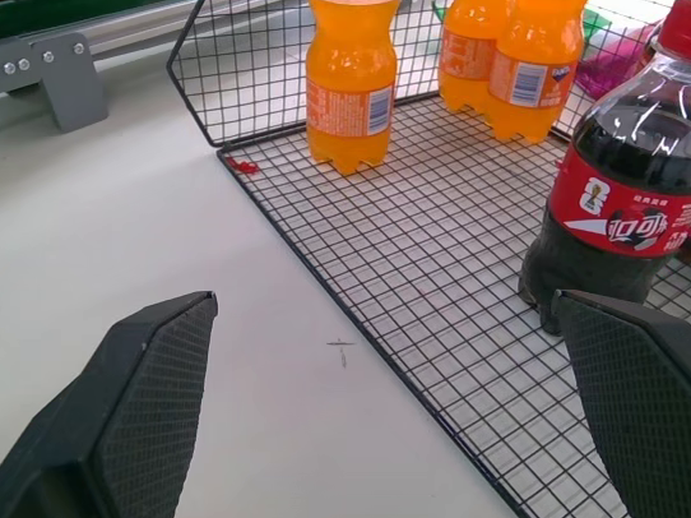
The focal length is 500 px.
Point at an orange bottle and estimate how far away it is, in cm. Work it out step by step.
Pixel: (541, 46)
Edges: (498, 45), (576, 63)
Span in the image = √((576 - 498)² + (63 - 45)²) = 80 px
Physical span ≈ 5.9 cm
Depth = focal length · physical span / span in the image = 500 · 5.9 / 80 = 36.9 cm
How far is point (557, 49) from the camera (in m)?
0.360
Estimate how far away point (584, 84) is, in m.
0.484
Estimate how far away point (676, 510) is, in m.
0.067
